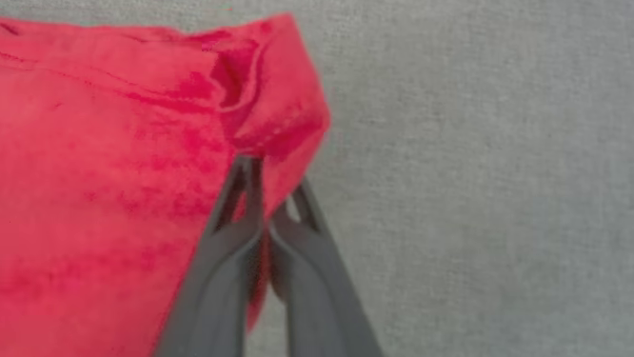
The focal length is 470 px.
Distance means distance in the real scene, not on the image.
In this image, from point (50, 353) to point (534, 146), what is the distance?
8.79 inches

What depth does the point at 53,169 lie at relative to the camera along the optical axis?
0.18 m

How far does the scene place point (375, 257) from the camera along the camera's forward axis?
8.22 inches

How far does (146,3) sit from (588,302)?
0.24 m

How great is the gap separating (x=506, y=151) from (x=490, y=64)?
0.143 feet

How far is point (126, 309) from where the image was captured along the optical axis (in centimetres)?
17.0

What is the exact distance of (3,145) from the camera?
17.6cm

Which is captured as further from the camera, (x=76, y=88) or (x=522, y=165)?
(x=522, y=165)

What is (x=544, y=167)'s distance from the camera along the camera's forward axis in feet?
0.75

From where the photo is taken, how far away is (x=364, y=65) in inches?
8.72

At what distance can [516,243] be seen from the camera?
0.22 meters

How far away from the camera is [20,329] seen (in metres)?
0.16

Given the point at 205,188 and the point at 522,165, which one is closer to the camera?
the point at 205,188

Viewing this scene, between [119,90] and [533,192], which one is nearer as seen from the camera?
[119,90]

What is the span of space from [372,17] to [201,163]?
11.3 cm

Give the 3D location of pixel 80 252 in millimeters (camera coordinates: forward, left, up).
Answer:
(172, 91, -29)

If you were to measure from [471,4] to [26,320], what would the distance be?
0.24 metres

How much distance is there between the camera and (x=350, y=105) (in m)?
0.22

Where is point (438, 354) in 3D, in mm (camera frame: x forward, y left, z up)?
(209, -50, -74)

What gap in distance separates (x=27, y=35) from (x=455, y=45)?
0.20m

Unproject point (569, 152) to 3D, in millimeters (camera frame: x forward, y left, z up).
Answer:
(232, -118, 13)
